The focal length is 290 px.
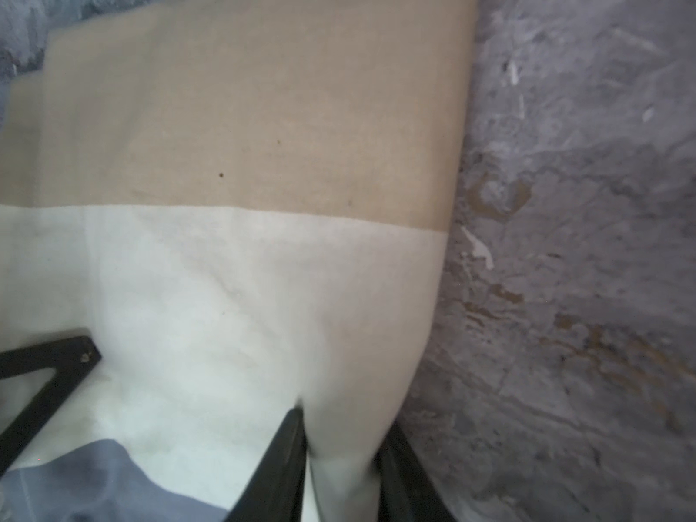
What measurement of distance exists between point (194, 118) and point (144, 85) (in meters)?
0.028

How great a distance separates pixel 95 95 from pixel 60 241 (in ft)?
0.194

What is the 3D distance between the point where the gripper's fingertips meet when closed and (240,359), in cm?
4.1

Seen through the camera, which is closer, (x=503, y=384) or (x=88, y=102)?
(x=503, y=384)

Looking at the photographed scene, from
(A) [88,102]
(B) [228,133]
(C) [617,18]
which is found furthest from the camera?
(A) [88,102]

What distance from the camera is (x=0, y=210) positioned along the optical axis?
0.136 metres

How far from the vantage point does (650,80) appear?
6.5cm

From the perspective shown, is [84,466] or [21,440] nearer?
[21,440]

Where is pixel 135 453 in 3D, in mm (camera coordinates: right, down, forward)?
(-89, 75, 123)

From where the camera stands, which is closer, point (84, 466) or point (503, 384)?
point (503, 384)

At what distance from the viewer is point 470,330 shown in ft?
0.281

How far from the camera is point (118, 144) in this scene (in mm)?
108

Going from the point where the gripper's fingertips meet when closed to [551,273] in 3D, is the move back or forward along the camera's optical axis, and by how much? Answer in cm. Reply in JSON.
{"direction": "back", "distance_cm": 1.9}

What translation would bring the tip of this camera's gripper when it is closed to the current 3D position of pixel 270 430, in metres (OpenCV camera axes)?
(-0.027, 0.004, 0.005)

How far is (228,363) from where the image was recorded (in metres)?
0.099

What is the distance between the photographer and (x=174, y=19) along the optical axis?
10.0 cm

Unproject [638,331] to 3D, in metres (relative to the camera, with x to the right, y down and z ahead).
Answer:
(0.069, 0.016, 0.070)

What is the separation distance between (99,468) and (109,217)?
10.5cm

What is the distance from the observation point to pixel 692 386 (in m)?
0.067

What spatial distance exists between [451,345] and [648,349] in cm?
4.4

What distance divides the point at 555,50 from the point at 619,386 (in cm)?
7.9

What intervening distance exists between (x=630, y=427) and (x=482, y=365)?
3.5 cm

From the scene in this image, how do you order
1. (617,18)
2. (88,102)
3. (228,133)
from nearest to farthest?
(617,18)
(228,133)
(88,102)

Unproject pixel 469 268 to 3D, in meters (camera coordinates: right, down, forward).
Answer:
(0.035, 0.002, 0.084)

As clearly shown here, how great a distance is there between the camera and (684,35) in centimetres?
6.2

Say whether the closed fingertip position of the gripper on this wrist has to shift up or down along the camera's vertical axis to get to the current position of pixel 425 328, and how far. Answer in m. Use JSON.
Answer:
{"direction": "up", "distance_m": 0.031}

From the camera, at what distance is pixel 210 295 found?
9.8 centimetres
